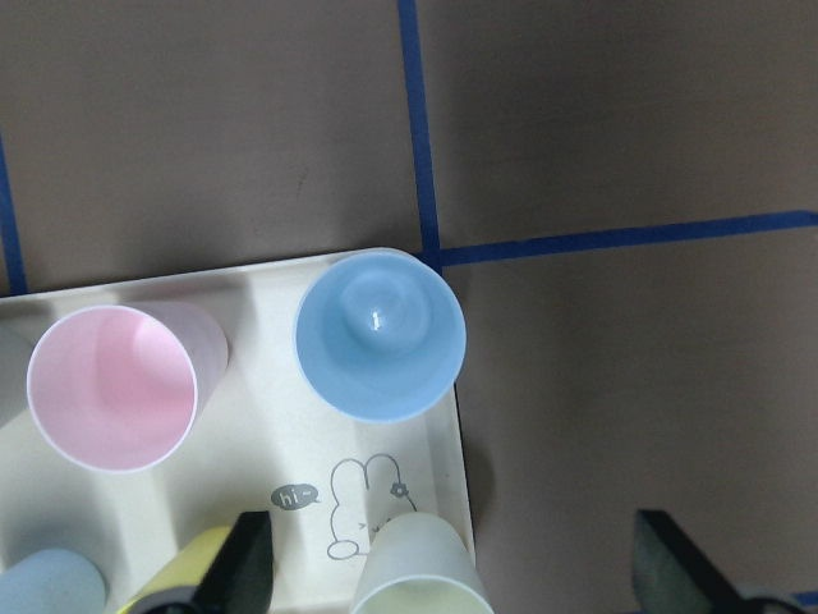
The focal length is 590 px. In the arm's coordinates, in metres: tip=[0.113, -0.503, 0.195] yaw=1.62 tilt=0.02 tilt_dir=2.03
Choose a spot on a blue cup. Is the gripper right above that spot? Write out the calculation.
Blue cup: at (378, 322)
Going straight down, the gripper lands at: (436, 411)
Error right in the image ≈ -0.029 m
Error up in the image ≈ 0.030 m
Image right, in the arm's axes = (cos(yaw), sin(yaw)) = (cos(1.62), sin(1.62)) = (-0.049, 0.999)
Image up, in the arm's axes = (-sin(yaw), cos(yaw)) = (-0.999, -0.049)
Move = error right × image right + error up × image up = -0.029 × (-0.049, 0.999) + 0.030 × (-0.999, -0.049) = (-0.029, -0.030) m
New position = tip + move = (0.113, -0.503) + (-0.029, -0.030) = (0.084, -0.533) m
Length of the move = √((-0.029)² + (-0.030)²) = 0.042 m
Lined up (within 0.02 m)? 0.042 ≥ 0.02, so no
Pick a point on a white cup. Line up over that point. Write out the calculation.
White cup: at (418, 569)
Going straight down, the gripper lands at: (436, 411)
Error right in the image ≈ -0.010 m
Error up in the image ≈ -0.080 m
Image right, in the arm's axes = (cos(yaw), sin(yaw)) = (cos(1.62), sin(1.62)) = (-0.049, 0.999)
Image up, in the arm's axes = (-sin(yaw), cos(yaw)) = (-0.999, -0.049)
Move = error right × image right + error up × image up = -0.010 × (-0.049, 0.999) + (-0.080) × (-0.999, -0.049) = (0.080, -0.006) m
New position = tip + move = (0.113, -0.503) + (0.080, -0.006) = (0.193, -0.509) m
Length of the move = √(0.080² + (-0.006)²) = 0.080 m
Already lined up (within 0.02 m)? 0.080 ≥ 0.02, so no
